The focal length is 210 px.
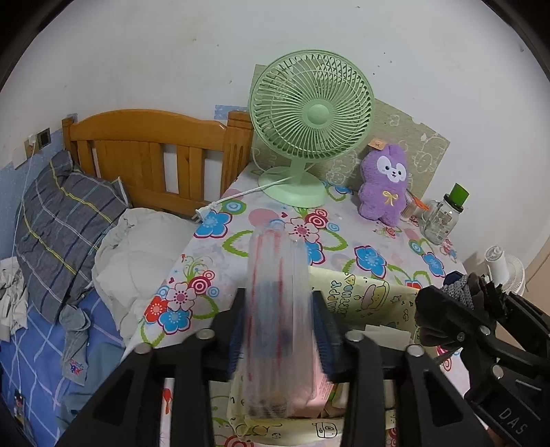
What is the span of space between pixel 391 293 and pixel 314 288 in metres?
0.094

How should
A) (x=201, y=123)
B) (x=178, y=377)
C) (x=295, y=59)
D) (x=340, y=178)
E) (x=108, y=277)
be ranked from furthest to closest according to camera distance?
(x=340, y=178)
(x=201, y=123)
(x=108, y=277)
(x=295, y=59)
(x=178, y=377)

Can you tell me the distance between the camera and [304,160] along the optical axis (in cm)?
37.8

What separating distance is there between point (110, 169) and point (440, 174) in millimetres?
1209

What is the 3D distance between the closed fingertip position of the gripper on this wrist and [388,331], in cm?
13.9

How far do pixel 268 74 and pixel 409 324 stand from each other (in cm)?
40.2

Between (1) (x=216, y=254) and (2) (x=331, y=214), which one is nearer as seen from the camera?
(1) (x=216, y=254)

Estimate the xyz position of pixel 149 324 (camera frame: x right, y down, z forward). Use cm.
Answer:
(-15.6, 10.2, 20.9)

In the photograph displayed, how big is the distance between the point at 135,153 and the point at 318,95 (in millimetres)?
647

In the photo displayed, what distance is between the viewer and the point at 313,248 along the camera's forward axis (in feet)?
1.219

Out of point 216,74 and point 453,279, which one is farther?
point 216,74

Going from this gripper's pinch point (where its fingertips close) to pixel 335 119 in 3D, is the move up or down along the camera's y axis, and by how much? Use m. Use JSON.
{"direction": "up", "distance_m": 0.230}

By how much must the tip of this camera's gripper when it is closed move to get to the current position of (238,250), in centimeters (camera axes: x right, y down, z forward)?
(-6.2, -1.9, 20.1)

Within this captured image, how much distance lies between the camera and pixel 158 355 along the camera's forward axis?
0.066 meters

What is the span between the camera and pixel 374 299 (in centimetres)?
21.8

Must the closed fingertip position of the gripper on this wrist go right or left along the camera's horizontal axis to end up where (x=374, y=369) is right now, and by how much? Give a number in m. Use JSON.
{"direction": "right", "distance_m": 0.034}

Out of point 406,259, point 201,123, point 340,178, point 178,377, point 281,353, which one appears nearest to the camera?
point 178,377

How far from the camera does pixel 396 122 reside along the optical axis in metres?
0.442

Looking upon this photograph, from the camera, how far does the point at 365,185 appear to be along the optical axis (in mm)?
483

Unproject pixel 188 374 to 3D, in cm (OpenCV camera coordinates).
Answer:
(-3.0, 4.5, 5.5)

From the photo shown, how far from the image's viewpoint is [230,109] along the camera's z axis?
48.9 cm

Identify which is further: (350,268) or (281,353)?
(350,268)

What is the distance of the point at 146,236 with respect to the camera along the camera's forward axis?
16.00 inches

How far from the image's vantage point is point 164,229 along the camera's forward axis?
1.405 ft

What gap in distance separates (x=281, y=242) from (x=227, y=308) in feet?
0.568

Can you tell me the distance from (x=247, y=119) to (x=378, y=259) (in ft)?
1.490

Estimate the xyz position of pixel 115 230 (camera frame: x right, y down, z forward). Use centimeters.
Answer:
(-48.4, -2.9, 49.9)
